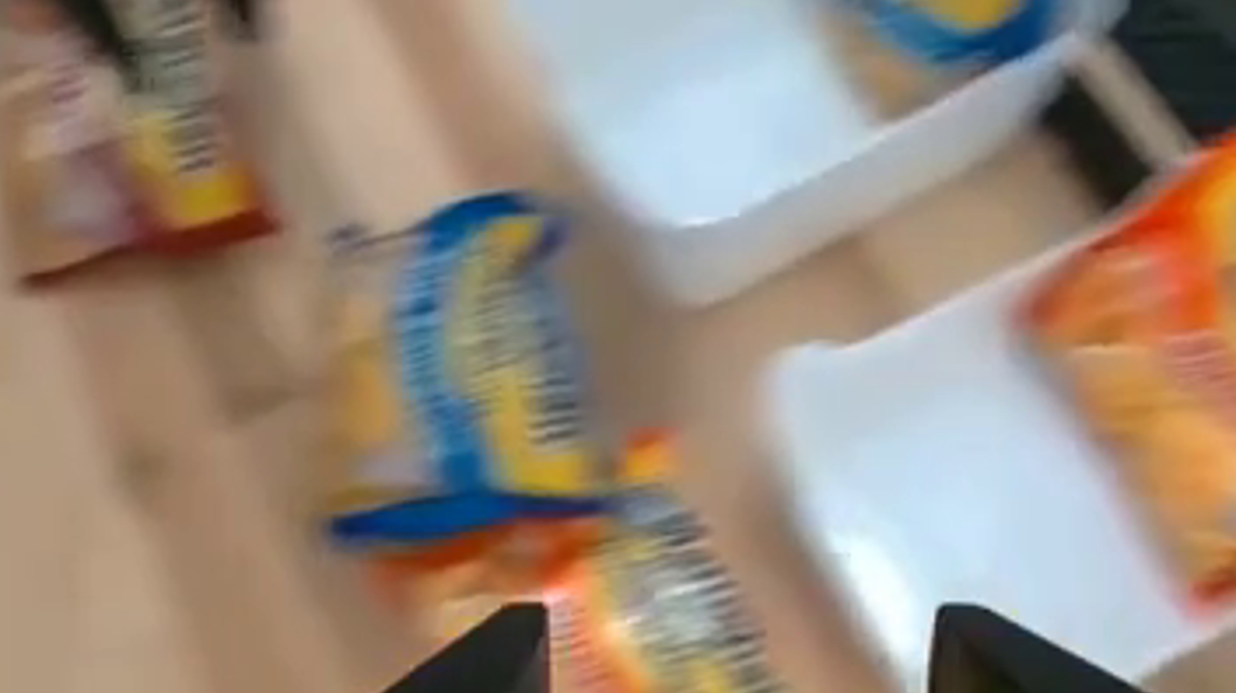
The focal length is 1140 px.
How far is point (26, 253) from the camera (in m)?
0.48
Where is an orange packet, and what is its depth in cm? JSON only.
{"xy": [1230, 327], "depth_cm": 37.2}
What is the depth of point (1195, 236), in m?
0.38
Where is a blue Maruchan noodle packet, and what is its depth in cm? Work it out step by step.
Location: (460, 456)
Opposite edges: (331, 390), (579, 349)
Apparent span = sqrt((579 - 331)**2 + (390 - 349)**2) = 251 px
True span ~ 9.4 cm
Depth = focal length * true span / apparent span = 1140 * 9.4 / 251 = 42.7 cm
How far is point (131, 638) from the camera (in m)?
0.42
